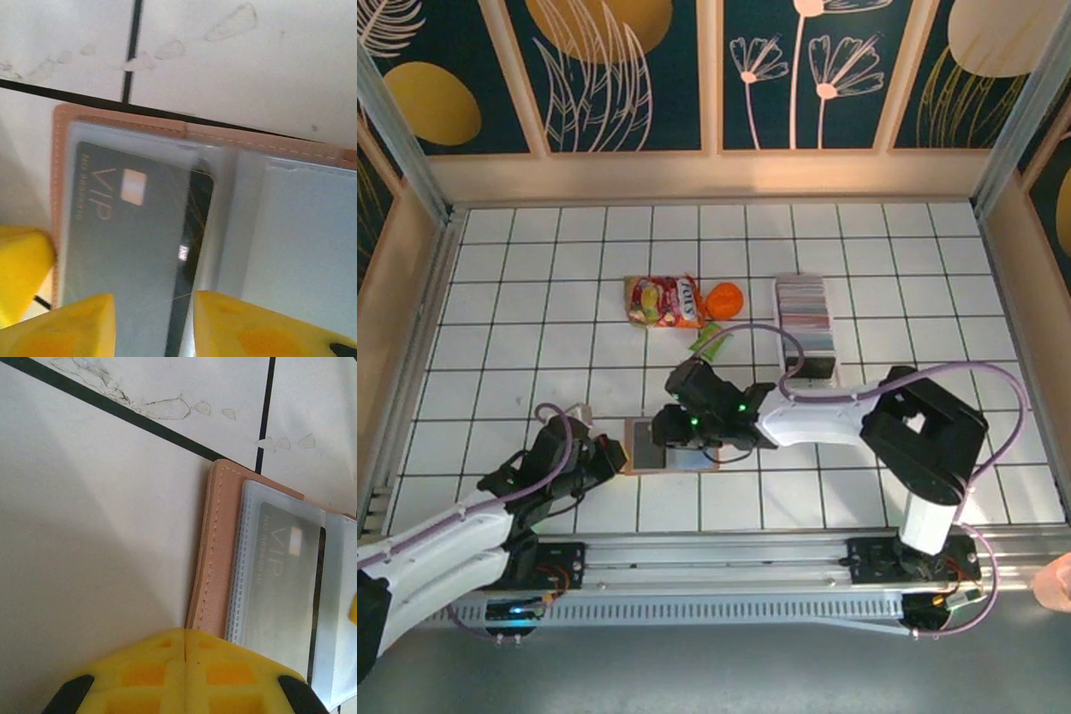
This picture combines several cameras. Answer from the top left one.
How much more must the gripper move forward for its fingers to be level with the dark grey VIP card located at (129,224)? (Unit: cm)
Estimated 3.1 cm.
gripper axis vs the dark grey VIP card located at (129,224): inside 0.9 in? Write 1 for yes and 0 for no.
1
